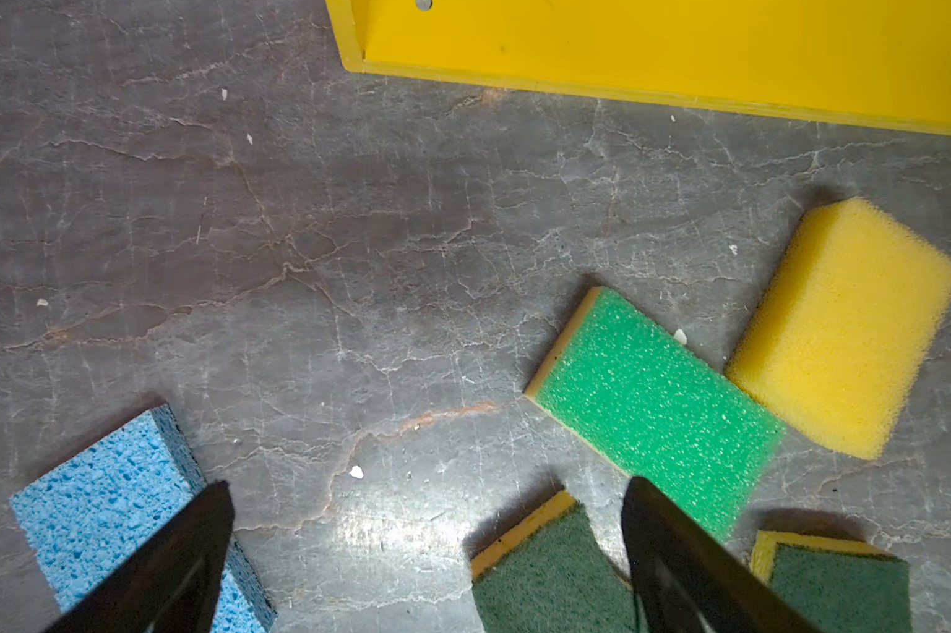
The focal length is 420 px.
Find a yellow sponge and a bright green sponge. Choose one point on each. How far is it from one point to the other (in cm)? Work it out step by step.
Yellow sponge: at (829, 354), depth ≈ 21.3 cm
Bright green sponge: at (619, 382), depth ≈ 21.1 cm
Difference in the image plane ≈ 10.9 cm
Depth difference = 21.3 - 21.1 = 0.2 cm
Distance = √(difference in the image plane² + depth difference²) = √(10.9² + 0.2²) = 10.9 cm
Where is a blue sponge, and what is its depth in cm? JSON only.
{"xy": [103, 501], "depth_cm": 20.2}
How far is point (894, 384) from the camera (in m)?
0.212
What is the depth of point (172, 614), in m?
0.077
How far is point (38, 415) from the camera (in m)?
0.218
